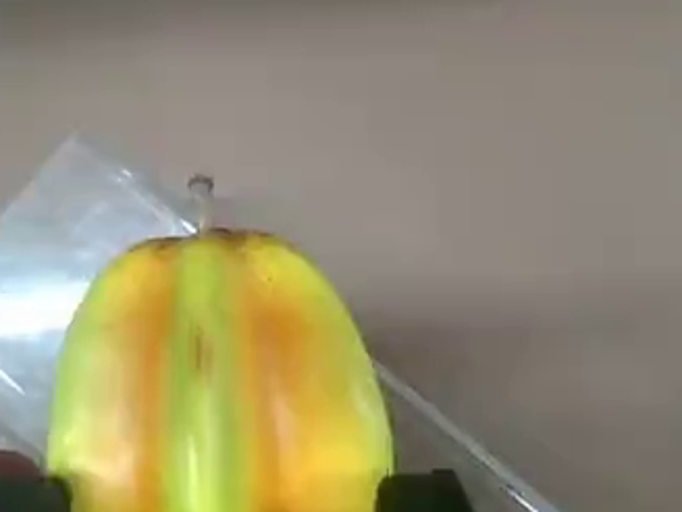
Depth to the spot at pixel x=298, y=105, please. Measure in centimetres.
37.0
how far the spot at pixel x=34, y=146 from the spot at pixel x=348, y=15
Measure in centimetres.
15.8
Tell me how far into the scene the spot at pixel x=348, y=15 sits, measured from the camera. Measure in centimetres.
37.4
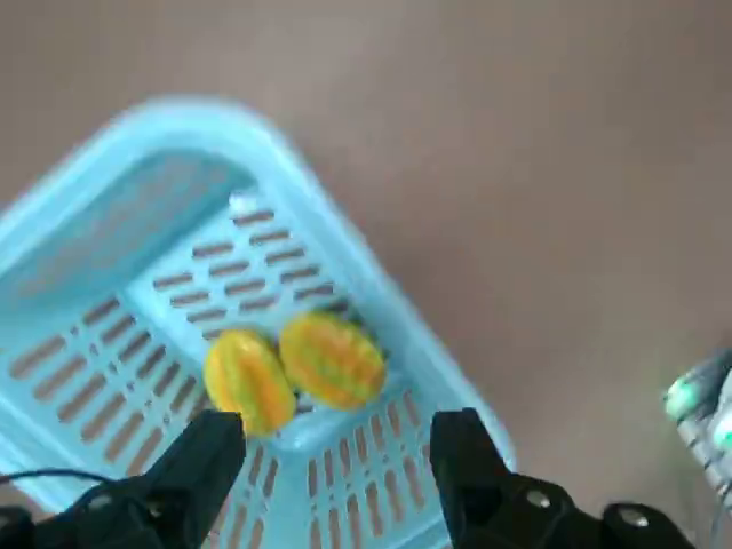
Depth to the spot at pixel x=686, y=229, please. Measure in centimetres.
44.2
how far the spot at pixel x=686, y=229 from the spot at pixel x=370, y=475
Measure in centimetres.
39.2
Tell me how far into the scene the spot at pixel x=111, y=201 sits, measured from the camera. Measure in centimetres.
23.2
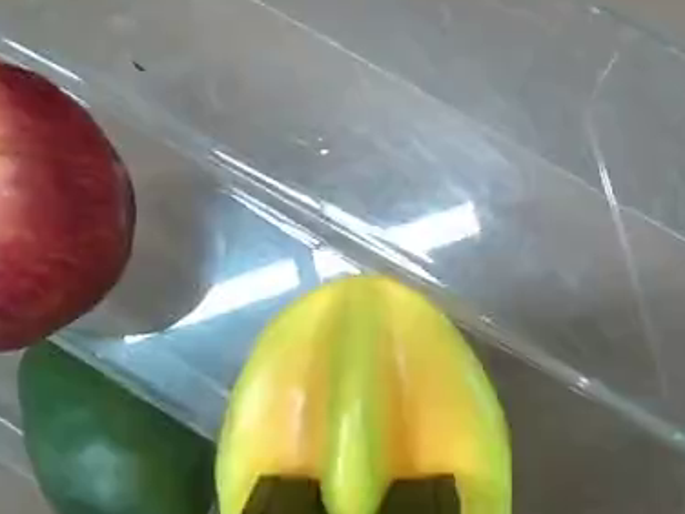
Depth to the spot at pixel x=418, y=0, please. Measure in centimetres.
31.5
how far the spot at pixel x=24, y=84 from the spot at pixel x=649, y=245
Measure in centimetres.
24.0
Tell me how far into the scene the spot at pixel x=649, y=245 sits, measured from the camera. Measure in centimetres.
29.3
